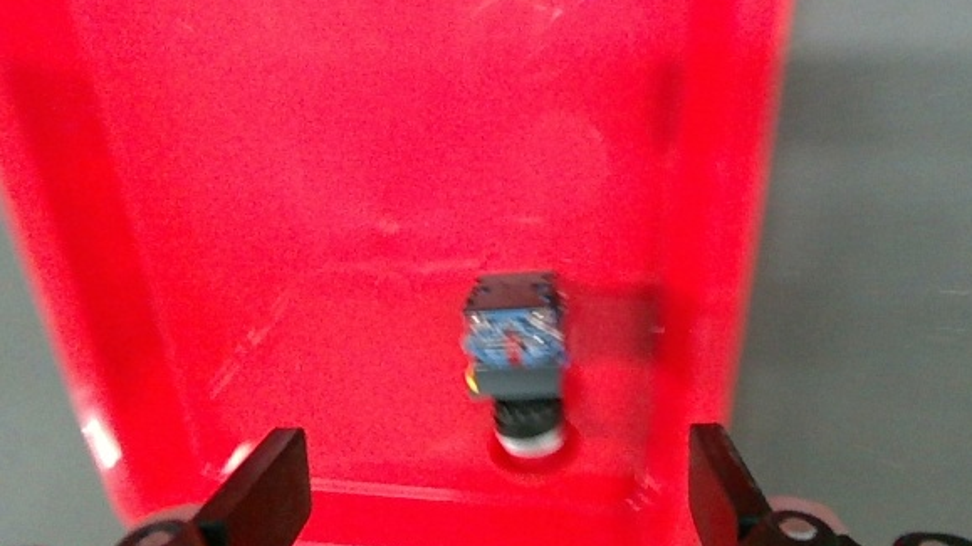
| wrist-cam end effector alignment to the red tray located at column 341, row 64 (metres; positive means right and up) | [-0.060, 0.111] |
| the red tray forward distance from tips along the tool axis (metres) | 0.073 |
